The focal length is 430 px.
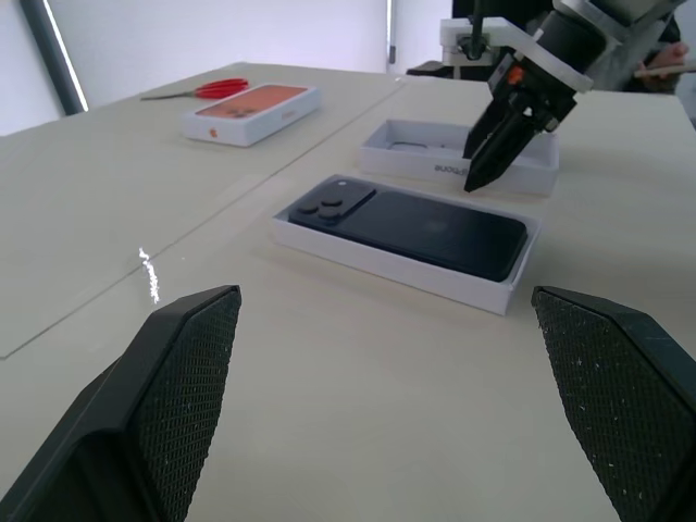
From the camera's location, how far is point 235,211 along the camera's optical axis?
1.192 ft

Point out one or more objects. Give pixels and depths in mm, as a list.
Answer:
- lid (435, 171): 383 mm

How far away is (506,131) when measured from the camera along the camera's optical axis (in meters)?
0.315

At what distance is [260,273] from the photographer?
290 millimetres

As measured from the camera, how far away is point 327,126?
0.532 metres

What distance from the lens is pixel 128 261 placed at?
0.309 m

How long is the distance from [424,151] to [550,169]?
131 mm

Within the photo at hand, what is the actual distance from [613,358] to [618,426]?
0.45 inches

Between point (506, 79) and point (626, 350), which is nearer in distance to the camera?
point (626, 350)

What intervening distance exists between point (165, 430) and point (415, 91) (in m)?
0.670

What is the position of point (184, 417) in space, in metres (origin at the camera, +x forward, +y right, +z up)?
(0.070, -0.027, -0.025)

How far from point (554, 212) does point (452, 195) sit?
3.17 inches

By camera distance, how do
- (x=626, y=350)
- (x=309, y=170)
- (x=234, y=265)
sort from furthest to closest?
(x=309, y=170), (x=234, y=265), (x=626, y=350)

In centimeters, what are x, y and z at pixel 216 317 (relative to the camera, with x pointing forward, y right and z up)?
(8.8, -2.7, -1.1)

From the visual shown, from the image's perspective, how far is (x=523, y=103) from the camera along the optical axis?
11.87 inches

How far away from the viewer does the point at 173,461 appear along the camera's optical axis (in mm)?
67

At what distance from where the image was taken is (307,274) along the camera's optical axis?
0.286 metres

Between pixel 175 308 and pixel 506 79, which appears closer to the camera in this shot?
pixel 175 308
